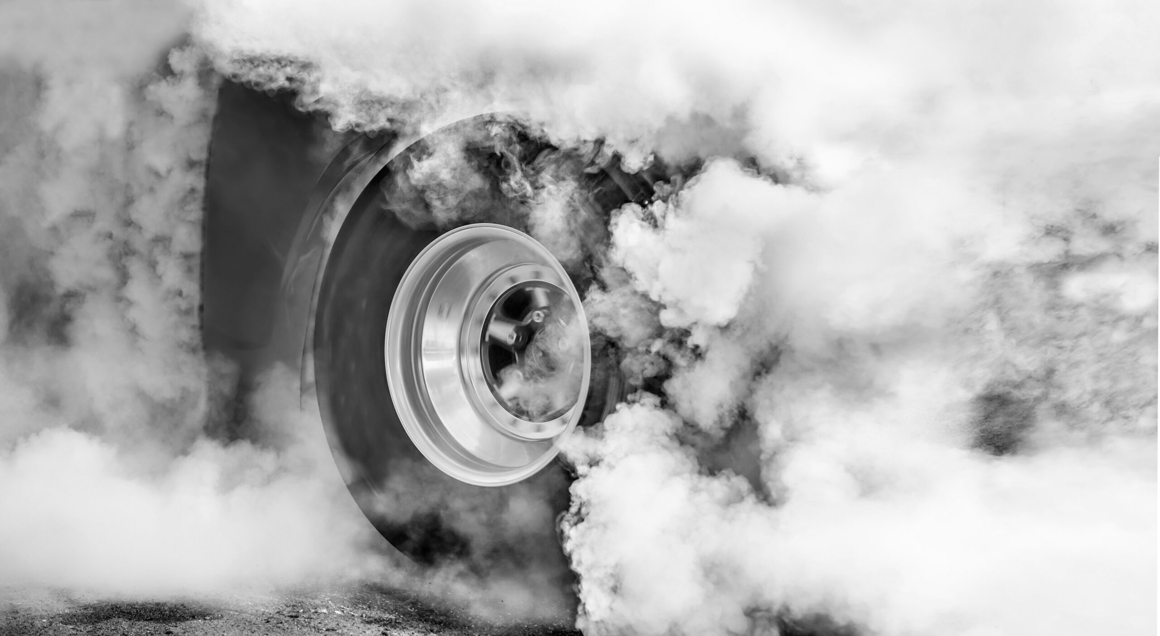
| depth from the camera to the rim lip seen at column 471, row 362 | 1.5 m |
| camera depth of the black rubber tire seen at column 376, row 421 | 1.5 m |
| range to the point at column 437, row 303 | 1.5 m |
